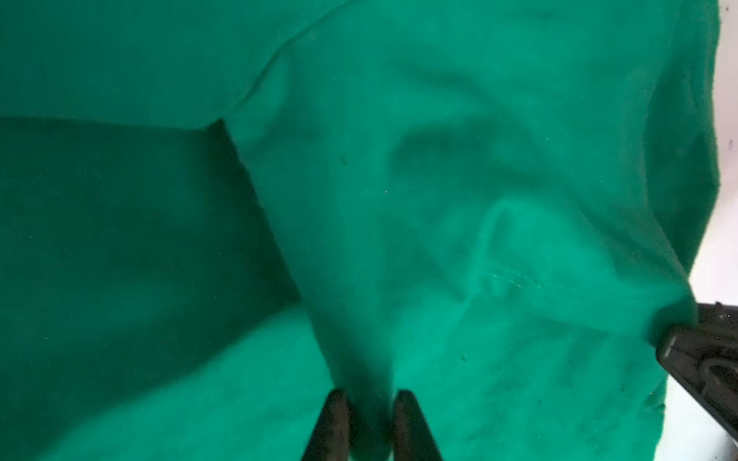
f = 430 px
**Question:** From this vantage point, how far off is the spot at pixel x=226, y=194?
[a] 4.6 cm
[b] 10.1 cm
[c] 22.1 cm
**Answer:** [b] 10.1 cm

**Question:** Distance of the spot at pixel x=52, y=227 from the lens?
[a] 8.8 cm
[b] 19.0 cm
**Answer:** [a] 8.8 cm

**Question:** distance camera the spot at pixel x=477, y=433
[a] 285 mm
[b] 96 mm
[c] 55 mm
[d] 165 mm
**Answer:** [d] 165 mm

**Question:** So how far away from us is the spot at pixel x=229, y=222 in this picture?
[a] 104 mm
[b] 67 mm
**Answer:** [a] 104 mm

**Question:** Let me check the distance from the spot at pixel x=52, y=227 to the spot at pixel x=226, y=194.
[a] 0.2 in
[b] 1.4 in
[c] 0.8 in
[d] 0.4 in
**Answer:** [b] 1.4 in

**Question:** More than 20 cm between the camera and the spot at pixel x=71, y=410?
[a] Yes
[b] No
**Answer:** [b] No

